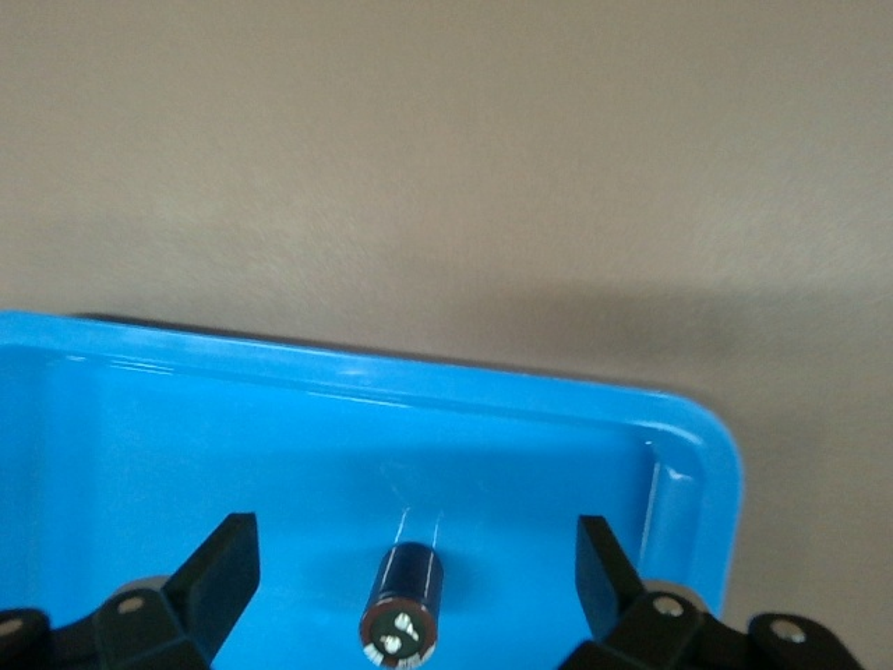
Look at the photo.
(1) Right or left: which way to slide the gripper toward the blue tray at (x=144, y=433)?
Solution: left
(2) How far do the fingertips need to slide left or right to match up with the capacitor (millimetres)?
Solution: left by 10 mm
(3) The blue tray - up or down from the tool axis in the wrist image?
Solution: up
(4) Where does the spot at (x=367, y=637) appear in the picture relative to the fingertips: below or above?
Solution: below
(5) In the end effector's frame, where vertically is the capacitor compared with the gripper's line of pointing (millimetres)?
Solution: down by 48 mm
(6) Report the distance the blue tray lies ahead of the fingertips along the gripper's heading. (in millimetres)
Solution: 86 mm
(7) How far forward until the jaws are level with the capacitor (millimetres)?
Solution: 35 mm
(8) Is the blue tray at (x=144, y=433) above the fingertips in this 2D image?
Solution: yes
